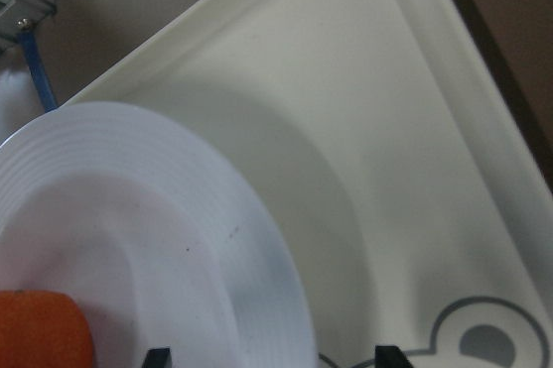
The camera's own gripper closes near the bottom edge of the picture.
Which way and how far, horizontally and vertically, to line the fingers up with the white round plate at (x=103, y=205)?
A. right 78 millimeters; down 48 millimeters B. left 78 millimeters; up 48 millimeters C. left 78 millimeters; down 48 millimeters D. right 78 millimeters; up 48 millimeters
B.

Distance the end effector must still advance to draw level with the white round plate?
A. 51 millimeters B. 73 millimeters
B.

